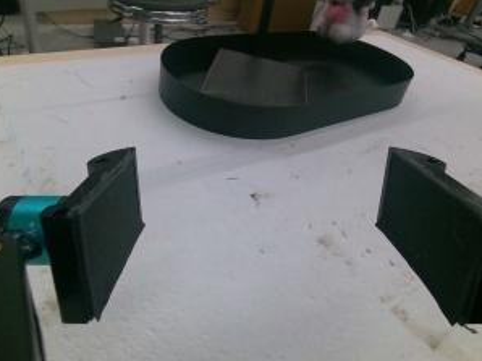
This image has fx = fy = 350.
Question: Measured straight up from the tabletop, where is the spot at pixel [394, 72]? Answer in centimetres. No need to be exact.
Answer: Measured up from the tabletop, the spot at pixel [394, 72] is at 2 centimetres.

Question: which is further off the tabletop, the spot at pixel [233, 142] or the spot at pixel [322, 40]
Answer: Of the spot at pixel [233, 142] and the spot at pixel [322, 40], the spot at pixel [322, 40] is higher.

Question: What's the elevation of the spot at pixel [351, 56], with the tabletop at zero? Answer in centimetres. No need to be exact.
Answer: Measured up from the tabletop, the spot at pixel [351, 56] is at 2 centimetres.

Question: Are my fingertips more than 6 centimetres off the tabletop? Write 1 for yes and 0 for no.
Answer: 1

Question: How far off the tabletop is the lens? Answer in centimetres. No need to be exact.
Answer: The camera is 14 centimetres above the tabletop.

